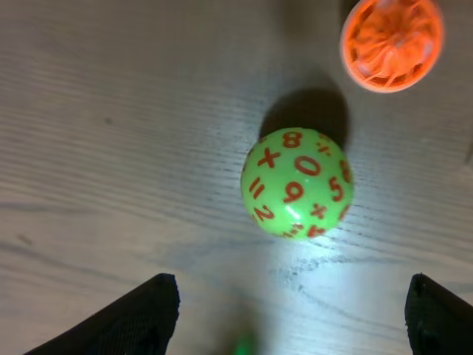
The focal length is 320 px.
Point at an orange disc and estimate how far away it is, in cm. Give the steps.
Pixel: (392, 35)
Edges: (340, 46), (441, 46)
Size in pixels = 441 - 340 = 101 px
Real size ≈ 5.1 cm
Depth = focal length · real size / size in pixels = 320 · 5.1 / 101 = 16.2 cm
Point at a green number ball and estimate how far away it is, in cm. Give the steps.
Pixel: (298, 177)
Edges: (240, 183), (352, 183)
Size in pixels = 352 - 240 = 112 px
Real size ≈ 6.1 cm
Depth = focal length · real size / size in pixels = 320 · 6.1 / 112 = 17.4 cm
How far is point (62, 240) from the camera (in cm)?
26.8
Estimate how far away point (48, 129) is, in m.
0.23
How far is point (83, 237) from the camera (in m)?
0.27
